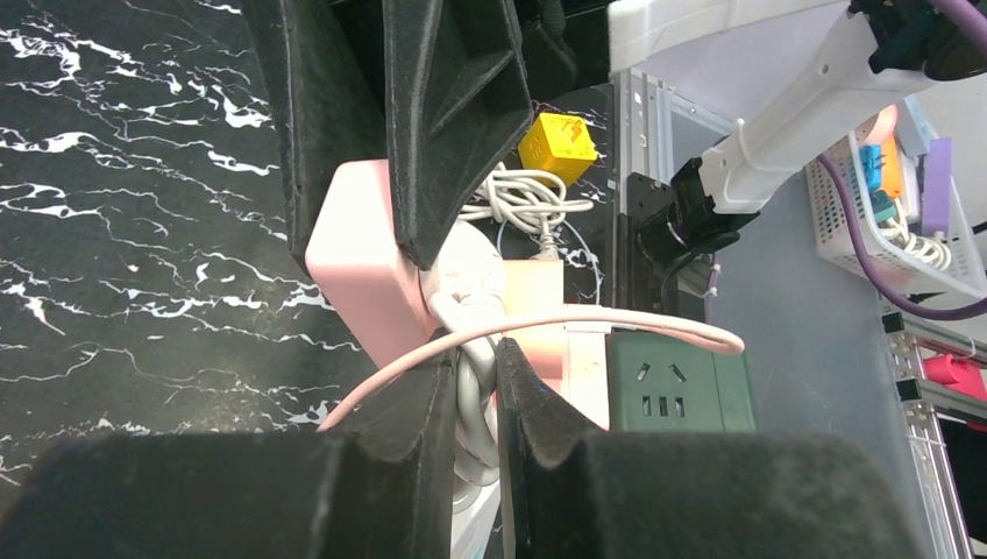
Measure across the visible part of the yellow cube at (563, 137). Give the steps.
Actual size ≈ 7.0 cm
Edge pixels: (549, 171), (573, 116)
Size in pixels = √((573 − 549)² + (171 − 116)²) = 60 px
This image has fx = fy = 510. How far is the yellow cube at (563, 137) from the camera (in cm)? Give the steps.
Distance from the camera = focal length × actual size ÷ size in pixels = 510 × 7.0 ÷ 60 = 59.5 cm
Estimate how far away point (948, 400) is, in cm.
74.6
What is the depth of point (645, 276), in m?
0.602
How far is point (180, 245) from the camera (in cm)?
41.4
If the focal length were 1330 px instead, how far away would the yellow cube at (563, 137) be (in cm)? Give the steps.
Distance from the camera = focal length × actual size ÷ size in pixels = 1330 × 7.0 ÷ 60 = 155.2 cm
